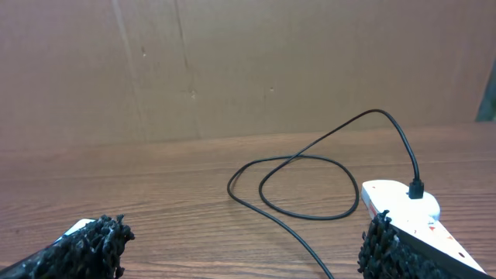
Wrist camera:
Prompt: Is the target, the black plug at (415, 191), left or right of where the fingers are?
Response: right

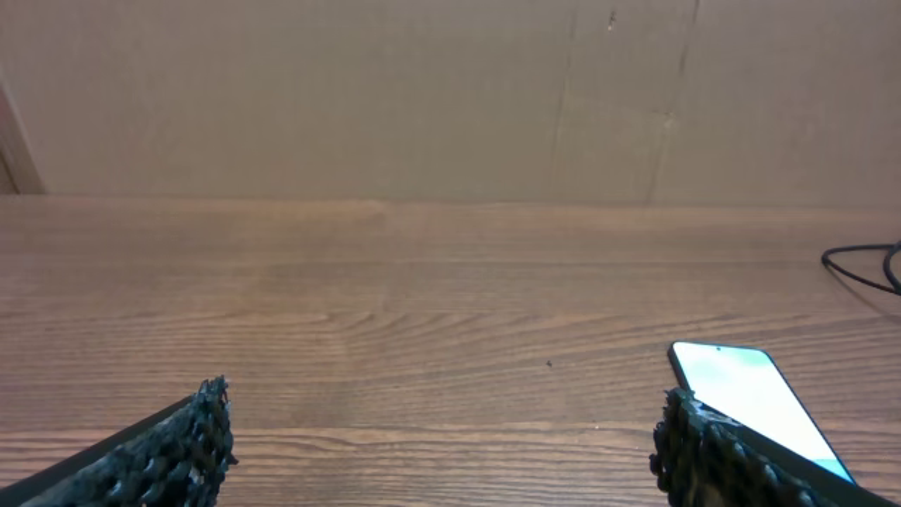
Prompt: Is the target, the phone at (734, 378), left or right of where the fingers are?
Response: right

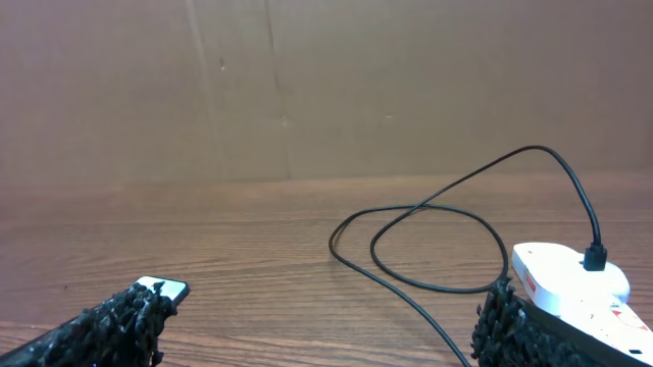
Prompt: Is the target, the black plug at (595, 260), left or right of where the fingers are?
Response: right

